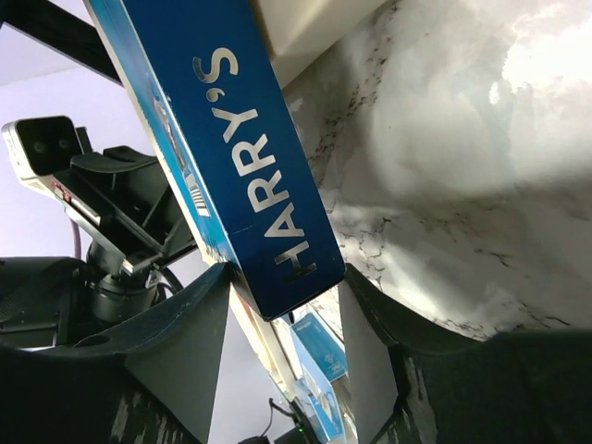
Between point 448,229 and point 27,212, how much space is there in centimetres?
84.2

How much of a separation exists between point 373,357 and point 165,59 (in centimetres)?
9.6

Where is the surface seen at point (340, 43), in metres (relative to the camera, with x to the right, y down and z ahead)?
(0.015, -0.064, 0.128)

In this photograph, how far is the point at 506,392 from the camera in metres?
0.037

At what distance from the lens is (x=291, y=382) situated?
1.794ft

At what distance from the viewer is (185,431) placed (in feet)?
0.291

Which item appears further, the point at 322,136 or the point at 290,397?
the point at 290,397

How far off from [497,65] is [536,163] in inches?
0.94

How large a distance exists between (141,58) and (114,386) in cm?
9.0

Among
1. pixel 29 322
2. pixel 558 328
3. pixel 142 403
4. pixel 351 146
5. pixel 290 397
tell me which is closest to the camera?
pixel 142 403

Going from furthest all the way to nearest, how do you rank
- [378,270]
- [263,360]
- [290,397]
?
1. [263,360]
2. [290,397]
3. [378,270]

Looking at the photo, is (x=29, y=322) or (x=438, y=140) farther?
(x=29, y=322)

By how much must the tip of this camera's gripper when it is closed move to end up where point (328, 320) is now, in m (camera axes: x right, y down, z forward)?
(0.029, 0.053, 0.125)

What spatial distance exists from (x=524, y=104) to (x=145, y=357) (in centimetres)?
9.4

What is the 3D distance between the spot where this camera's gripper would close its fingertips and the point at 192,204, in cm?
4.6

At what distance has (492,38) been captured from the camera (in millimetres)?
79

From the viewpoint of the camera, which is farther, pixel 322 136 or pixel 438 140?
pixel 322 136

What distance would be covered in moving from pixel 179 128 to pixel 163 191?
0.142 metres

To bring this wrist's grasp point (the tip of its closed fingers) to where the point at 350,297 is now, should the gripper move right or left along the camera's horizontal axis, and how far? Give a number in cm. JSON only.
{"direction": "right", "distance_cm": 2.3}

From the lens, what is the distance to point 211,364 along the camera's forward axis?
0.114 m

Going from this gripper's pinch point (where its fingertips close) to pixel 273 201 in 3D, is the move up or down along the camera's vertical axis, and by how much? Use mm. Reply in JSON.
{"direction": "up", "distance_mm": 27}

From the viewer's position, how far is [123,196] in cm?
25.1

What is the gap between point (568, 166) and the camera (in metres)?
0.076

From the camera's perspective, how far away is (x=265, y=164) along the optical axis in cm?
11.5

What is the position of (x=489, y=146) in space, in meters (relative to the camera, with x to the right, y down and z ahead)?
(0.048, -0.020, 0.091)

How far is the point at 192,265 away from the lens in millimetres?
815

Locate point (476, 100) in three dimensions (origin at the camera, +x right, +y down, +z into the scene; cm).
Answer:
(4.4, -3.1, 8.9)
